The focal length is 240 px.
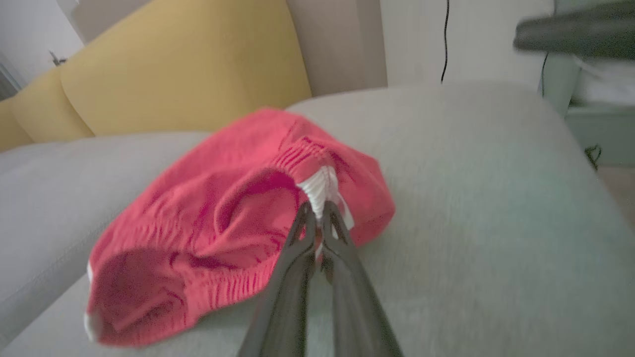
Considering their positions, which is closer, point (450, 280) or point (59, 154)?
point (450, 280)

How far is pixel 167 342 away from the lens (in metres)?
0.16

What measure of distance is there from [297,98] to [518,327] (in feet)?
2.44

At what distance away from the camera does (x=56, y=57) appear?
147.0 cm

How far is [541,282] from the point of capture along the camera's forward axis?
14.4 cm

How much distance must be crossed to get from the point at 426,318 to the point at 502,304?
0.05 m

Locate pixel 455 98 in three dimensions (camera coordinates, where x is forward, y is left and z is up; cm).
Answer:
(39.1, -22.4, 14.9)

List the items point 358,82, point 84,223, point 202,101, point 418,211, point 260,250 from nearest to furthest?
point 260,250
point 418,211
point 84,223
point 202,101
point 358,82

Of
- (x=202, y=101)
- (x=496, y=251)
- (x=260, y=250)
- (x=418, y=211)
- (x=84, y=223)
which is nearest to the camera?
(x=260, y=250)

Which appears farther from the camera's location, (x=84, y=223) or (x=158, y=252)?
(x=84, y=223)

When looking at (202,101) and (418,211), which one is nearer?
(418,211)

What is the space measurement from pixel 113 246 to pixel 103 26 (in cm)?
158.2

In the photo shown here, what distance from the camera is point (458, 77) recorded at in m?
0.81

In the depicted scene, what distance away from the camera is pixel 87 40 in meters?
1.24

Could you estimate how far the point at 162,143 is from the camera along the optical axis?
0.64 metres

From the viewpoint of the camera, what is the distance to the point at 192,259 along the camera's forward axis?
0.15m

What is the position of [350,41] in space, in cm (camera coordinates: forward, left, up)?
(70.3, -9.5, 43.3)

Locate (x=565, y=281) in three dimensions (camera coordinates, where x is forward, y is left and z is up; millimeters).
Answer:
(143, -154, -57)

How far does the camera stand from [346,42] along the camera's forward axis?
70.7 cm

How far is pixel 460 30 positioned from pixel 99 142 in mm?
1273

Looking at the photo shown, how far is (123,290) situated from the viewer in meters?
0.16

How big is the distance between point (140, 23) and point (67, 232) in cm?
58.2

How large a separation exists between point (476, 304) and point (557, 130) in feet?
0.85
